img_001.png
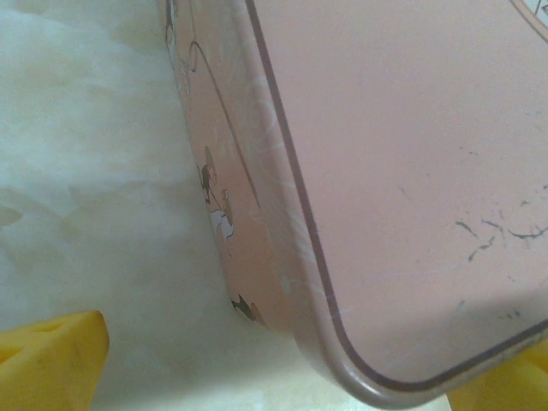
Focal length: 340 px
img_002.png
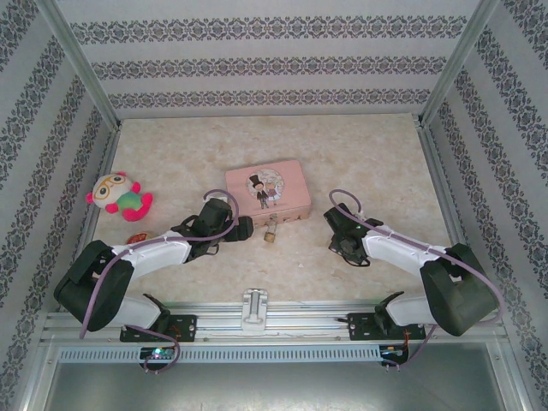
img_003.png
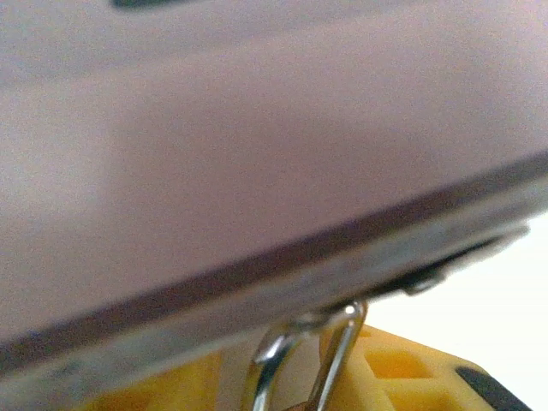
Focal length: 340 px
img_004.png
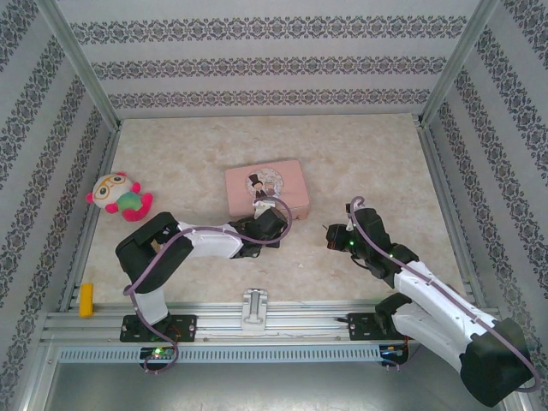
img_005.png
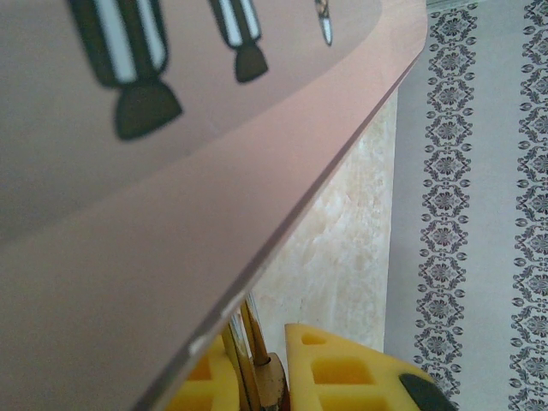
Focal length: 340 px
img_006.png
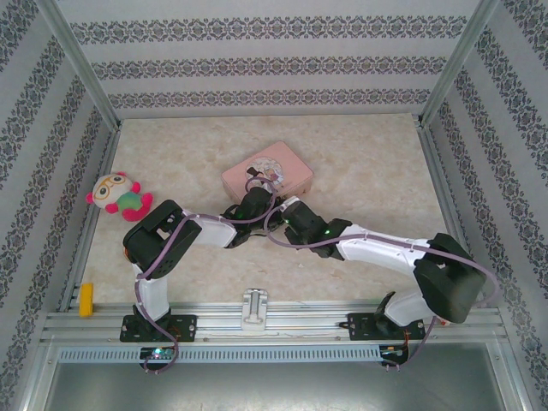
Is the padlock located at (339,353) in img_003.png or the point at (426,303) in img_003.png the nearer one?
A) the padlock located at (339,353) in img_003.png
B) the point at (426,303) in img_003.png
A) the padlock located at (339,353) in img_003.png

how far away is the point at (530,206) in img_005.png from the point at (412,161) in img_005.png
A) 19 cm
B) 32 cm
A) 19 cm

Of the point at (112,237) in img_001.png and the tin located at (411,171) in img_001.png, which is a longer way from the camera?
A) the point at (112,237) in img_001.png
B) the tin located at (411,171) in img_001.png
A) the point at (112,237) in img_001.png

